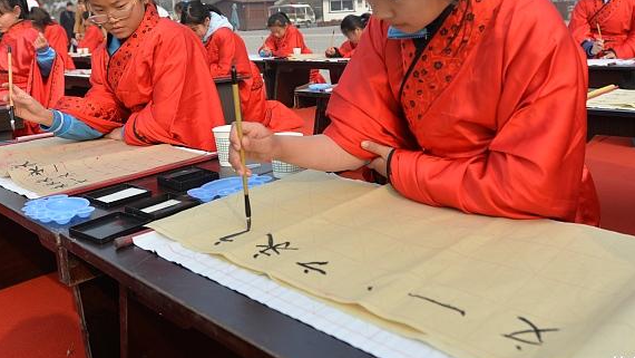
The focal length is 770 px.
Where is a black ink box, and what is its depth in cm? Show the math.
Pixel: (108, 228)
Edge pixels: (69, 234), (150, 220)
Apparent size = sqrt((150 - 69)^2 + (234 - 220)^2) = 82 px
Actual size: about 13.0 cm
Depth = focal length * actual size / apparent size = 770 * 13.0 / 82 = 122.1 cm
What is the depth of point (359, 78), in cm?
136.7
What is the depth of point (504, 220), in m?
1.099
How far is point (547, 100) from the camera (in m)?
1.118
